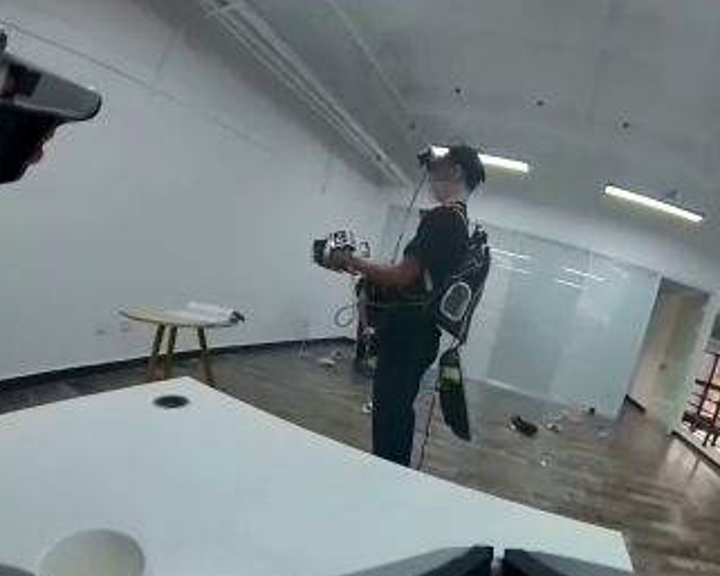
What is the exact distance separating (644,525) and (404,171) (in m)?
5.17

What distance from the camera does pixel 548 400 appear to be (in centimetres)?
391.9

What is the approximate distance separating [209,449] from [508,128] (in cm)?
471.9

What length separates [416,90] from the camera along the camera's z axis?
14.056 ft

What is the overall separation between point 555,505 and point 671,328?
432.9 centimetres

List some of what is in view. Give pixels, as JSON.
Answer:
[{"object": "cup", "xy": [97, 574]}]

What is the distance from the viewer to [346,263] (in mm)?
1303

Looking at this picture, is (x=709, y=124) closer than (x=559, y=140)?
Yes

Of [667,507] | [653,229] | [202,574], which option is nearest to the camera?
[202,574]

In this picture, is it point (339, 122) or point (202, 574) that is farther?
point (339, 122)

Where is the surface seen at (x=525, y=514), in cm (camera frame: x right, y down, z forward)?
(20.7, 30.2, 35.1)

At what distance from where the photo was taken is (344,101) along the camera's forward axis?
159.01 inches

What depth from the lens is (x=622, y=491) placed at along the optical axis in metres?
1.55

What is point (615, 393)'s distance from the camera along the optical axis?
11.501 feet

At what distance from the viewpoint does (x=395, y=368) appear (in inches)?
51.06

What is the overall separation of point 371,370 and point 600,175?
156.09 inches

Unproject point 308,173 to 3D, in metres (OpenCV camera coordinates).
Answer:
(-0.602, -1.273, 4.141)

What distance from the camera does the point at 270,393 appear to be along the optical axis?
2.74 m
